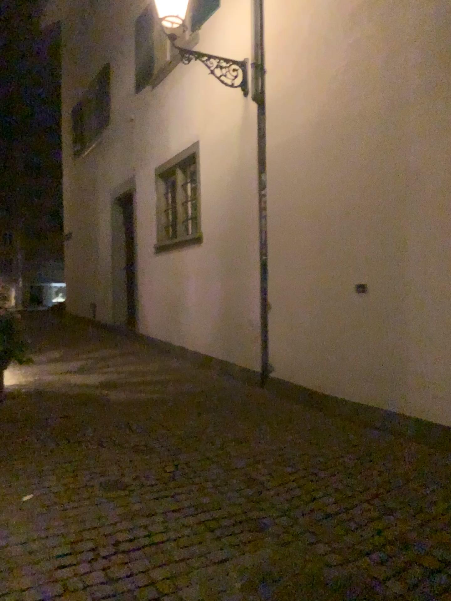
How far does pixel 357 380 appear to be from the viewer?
4.58 meters

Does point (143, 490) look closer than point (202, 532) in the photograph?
No

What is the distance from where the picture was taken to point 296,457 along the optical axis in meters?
3.74

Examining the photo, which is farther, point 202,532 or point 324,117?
point 324,117

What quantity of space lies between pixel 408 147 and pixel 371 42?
1.07 meters

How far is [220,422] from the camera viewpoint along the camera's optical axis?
15.0ft

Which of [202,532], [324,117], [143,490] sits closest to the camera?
[202,532]

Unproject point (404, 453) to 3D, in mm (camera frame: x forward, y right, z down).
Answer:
(3695, 1315, 1167)

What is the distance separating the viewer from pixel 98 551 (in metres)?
2.51

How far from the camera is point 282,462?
3.66 m

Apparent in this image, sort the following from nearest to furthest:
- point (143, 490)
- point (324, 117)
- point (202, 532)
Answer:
point (202, 532) < point (143, 490) < point (324, 117)

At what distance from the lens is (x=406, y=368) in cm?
411

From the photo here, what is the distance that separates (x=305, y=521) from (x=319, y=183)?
3197mm

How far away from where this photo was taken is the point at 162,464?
143 inches

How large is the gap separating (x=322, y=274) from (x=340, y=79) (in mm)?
1823

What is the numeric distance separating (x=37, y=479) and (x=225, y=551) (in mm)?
1467

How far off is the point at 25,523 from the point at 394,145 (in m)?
3.78

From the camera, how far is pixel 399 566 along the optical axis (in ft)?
8.05

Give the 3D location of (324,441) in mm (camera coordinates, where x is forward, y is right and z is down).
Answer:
(4016, 793, 1174)

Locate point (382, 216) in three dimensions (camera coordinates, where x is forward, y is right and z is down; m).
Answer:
(4.29, 1.35, -0.66)

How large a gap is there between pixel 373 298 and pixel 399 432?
1.13m

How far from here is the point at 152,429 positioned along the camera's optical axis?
441 cm
